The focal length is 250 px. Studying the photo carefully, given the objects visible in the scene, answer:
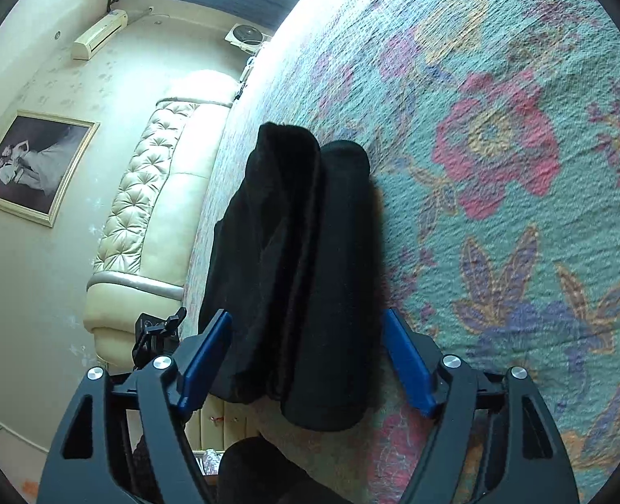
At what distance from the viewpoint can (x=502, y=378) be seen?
0.07 metres

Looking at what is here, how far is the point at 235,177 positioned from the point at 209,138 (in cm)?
92.9

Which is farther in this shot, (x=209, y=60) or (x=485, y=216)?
(x=209, y=60)

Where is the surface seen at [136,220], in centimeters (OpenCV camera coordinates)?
(-94.6, -17.0, 115.4)

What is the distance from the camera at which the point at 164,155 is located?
1.31 meters

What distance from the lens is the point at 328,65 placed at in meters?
0.31

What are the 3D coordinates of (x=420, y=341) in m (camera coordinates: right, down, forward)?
(0.044, 0.036, 0.090)

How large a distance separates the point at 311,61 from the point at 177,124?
4.645 feet

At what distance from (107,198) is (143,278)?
0.78m

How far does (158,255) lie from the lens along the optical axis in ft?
3.71

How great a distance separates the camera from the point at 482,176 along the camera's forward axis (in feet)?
0.35

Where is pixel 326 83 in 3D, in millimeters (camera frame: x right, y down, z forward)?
(23, -237, 302)

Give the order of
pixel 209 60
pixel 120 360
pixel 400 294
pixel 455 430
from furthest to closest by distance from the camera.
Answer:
pixel 209 60
pixel 120 360
pixel 400 294
pixel 455 430

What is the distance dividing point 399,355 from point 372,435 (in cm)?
7.9

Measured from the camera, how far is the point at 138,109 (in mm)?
1500

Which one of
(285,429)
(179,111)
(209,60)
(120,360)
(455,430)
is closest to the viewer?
(455,430)

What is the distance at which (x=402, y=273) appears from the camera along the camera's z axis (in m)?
0.14

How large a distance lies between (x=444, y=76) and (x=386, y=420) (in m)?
0.23

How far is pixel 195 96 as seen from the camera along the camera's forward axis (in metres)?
1.44

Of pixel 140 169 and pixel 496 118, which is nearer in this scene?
pixel 496 118

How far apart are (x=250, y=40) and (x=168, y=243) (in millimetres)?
2333

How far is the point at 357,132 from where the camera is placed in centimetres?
21.3

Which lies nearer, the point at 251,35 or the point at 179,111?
the point at 179,111
